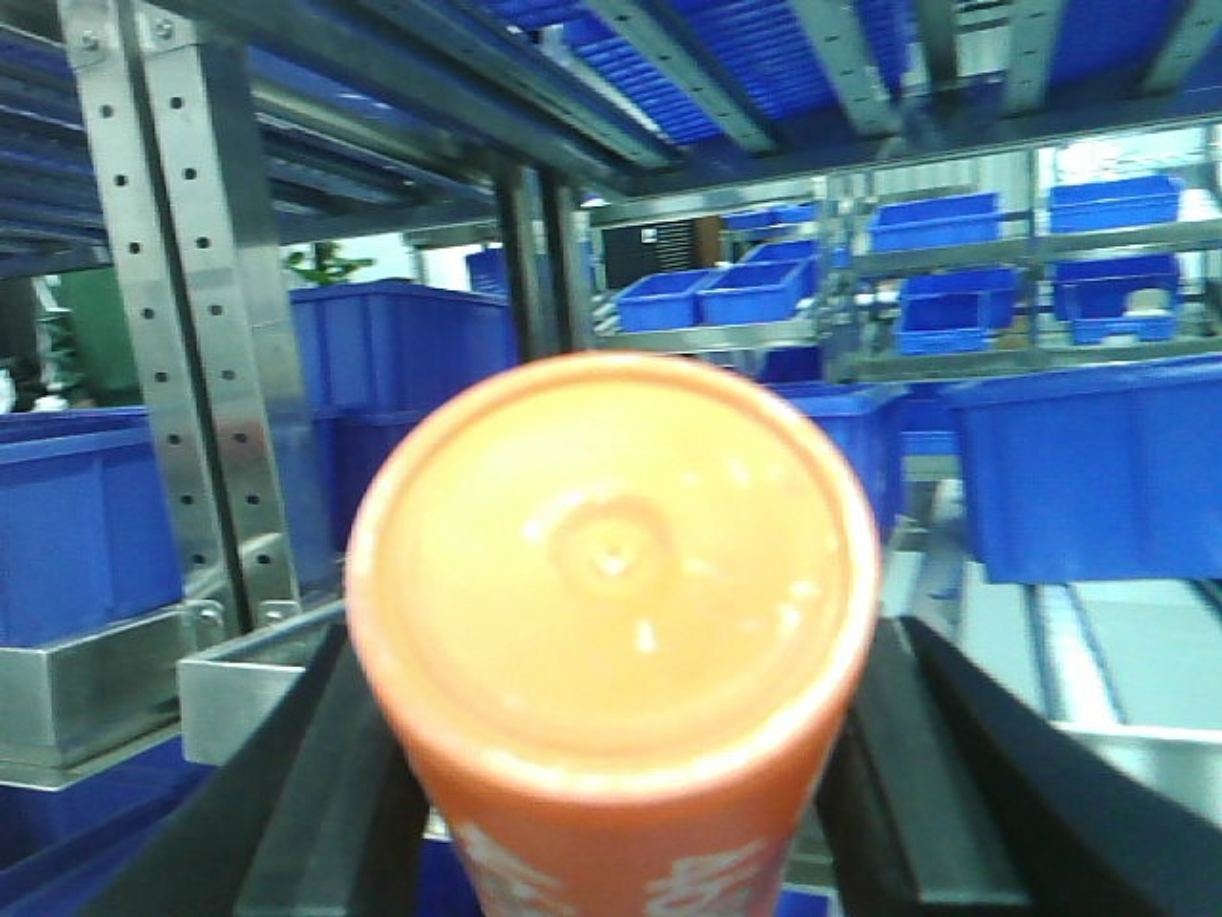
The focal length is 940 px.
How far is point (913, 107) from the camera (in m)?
1.186
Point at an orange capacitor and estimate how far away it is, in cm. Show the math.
Pixel: (613, 558)
Edge pixels: (352, 635), (869, 635)
Size in pixels = 869 - 352 = 517 px
Real size ≈ 4.3 cm
Distance = focal length · real size / size in pixels = 940 · 4.3 / 517 = 7.8 cm
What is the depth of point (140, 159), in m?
0.688
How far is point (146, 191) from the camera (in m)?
0.693
